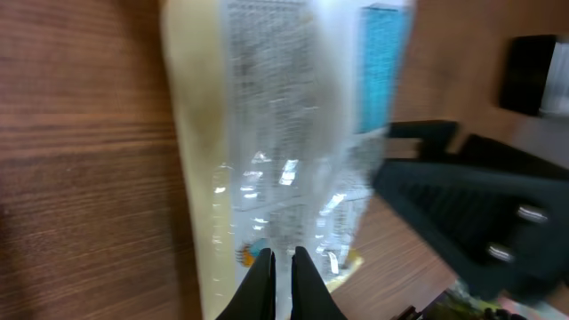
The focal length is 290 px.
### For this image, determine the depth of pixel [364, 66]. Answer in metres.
0.140 metres.

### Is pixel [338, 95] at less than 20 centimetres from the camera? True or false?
True.

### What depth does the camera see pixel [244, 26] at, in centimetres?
10.9 centimetres.

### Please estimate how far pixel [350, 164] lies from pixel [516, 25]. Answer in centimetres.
31.9 centimetres.

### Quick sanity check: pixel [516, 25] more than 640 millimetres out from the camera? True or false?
False.

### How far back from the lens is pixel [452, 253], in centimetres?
13.1 centimetres.

